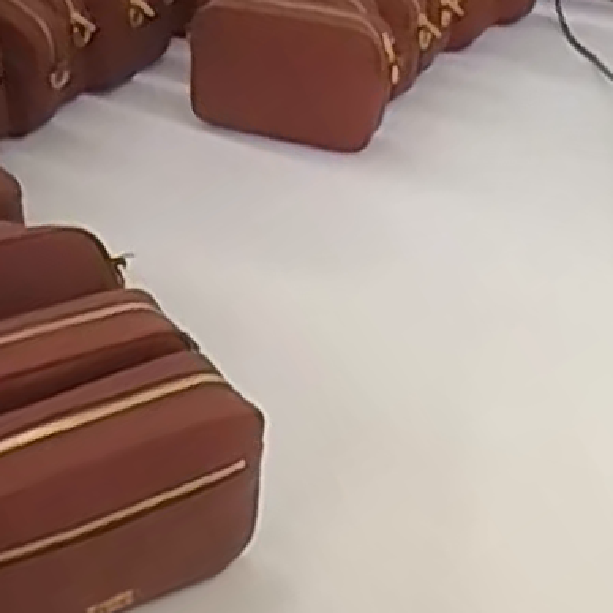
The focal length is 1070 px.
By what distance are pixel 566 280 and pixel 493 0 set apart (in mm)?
489

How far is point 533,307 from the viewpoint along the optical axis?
0.835m

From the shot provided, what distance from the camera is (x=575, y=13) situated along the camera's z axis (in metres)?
1.387

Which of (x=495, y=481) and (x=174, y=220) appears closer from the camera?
(x=495, y=481)

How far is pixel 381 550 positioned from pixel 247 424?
153 mm

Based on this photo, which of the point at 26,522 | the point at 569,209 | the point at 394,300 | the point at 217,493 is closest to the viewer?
the point at 26,522

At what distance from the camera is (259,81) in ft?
3.293

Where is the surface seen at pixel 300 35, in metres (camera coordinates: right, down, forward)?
(-0.006, -0.237, 0.954)

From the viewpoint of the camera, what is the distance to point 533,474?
71.8 centimetres

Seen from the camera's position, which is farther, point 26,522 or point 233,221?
point 233,221

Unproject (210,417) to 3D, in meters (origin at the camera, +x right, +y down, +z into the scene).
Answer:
(-0.047, 0.055, 0.521)

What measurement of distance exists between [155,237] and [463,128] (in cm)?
38.2

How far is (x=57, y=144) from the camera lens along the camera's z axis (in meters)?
0.997

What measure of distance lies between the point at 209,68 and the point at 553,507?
535 millimetres

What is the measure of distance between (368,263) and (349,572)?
302mm

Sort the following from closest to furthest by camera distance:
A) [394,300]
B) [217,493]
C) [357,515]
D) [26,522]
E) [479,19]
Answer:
[26,522] < [217,493] < [357,515] < [394,300] < [479,19]

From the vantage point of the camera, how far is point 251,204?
91.5cm

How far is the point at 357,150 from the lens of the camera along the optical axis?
3.365 feet

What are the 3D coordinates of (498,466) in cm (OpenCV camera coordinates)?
(12.7, 10.7, 71.6)

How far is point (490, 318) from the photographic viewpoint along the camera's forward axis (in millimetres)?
819

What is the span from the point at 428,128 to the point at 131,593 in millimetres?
656

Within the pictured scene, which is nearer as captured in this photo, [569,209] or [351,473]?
[351,473]

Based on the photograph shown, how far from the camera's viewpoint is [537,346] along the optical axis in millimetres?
803
